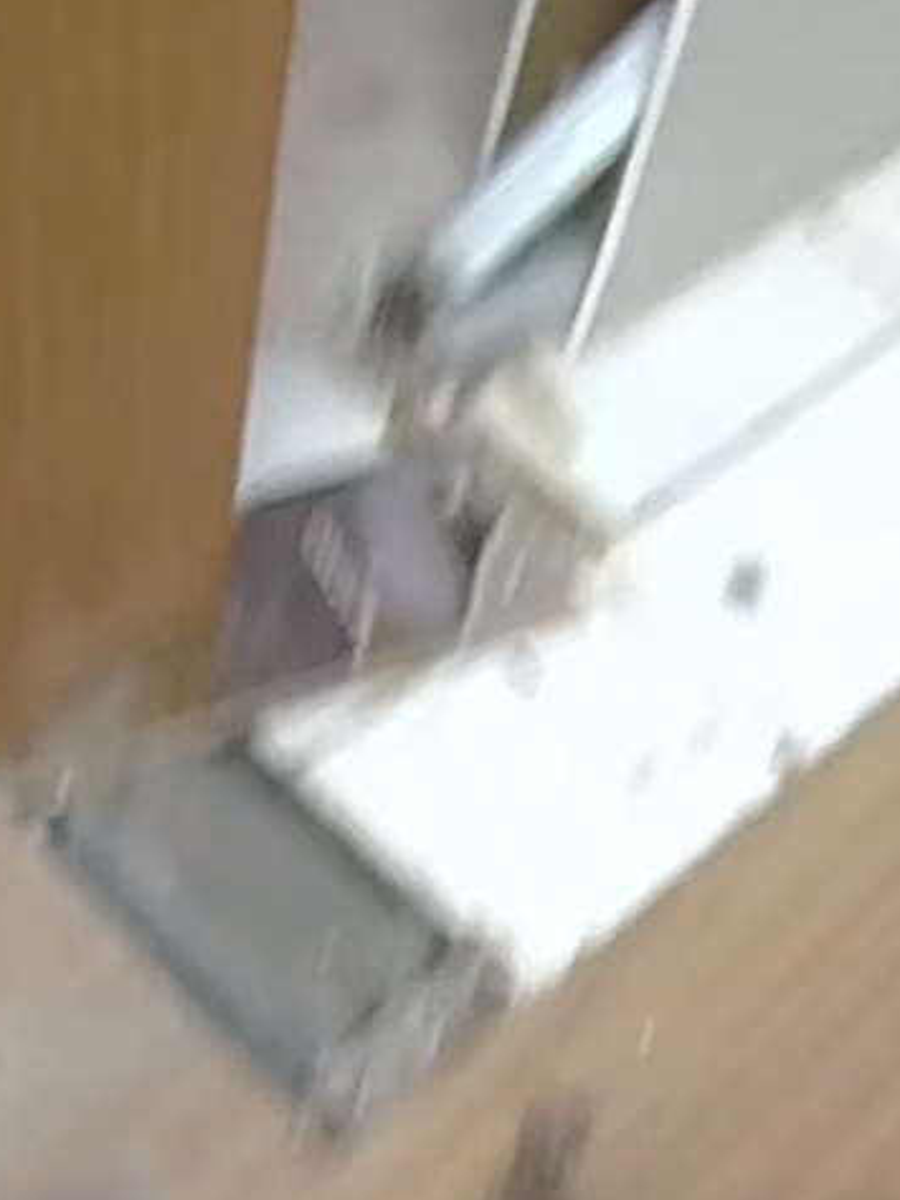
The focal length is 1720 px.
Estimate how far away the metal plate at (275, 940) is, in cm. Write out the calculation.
Endpoints: (126, 764), (426, 1072)
Real span: about 18.2 cm
Span in the image = sqrt((426 - 126)^2 + (1072 - 764)^2) = 430 px
Distance from the camera = focal length * real span / span in the image = 1720 * 18.2 / 430 = 72.8 cm
